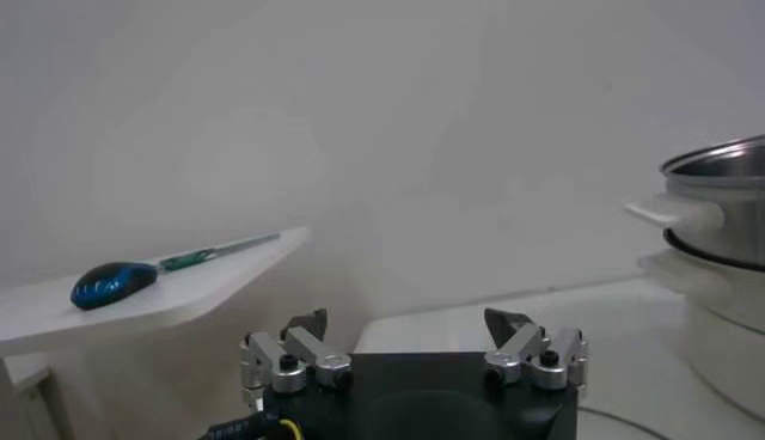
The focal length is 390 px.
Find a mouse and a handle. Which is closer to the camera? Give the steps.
Mouse: pixel (112, 280), depth ≈ 39.9 cm
Handle: pixel (671, 211), depth ≈ 33.4 cm
Depths: 33.4 < 39.9
Answer: handle
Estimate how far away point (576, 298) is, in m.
0.635
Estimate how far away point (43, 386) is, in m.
0.849
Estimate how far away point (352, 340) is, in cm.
74.2
